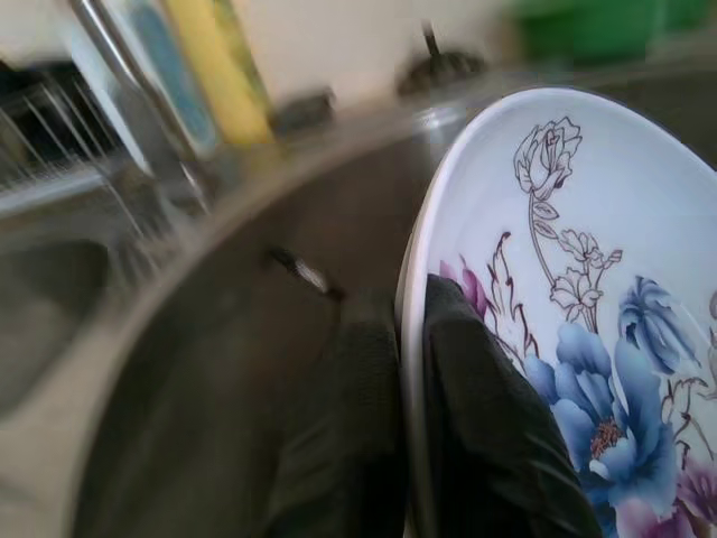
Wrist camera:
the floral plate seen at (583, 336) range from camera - 14 cm
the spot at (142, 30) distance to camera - 32 cm
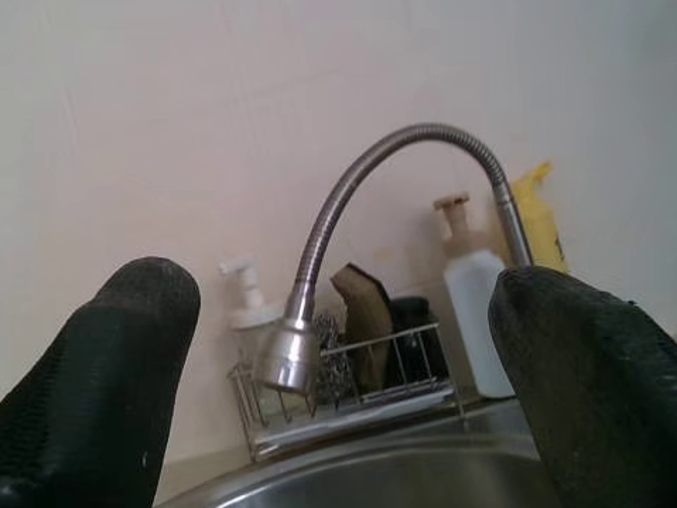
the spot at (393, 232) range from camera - 61 cm
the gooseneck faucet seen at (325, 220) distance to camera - 40 cm
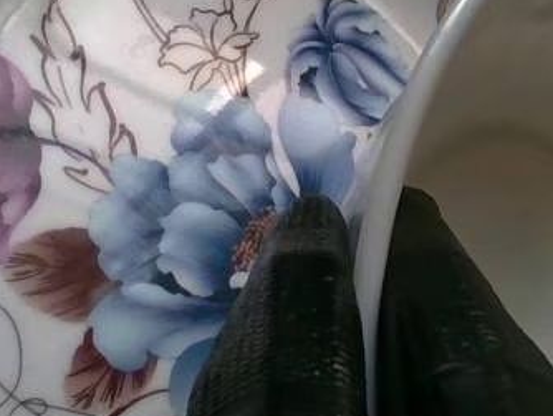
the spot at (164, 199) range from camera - 13 cm
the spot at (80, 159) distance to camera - 13 cm
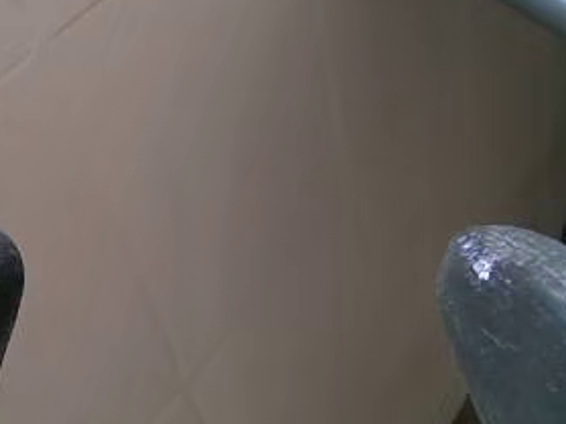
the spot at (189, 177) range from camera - 45 cm
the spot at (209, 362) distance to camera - 52 cm
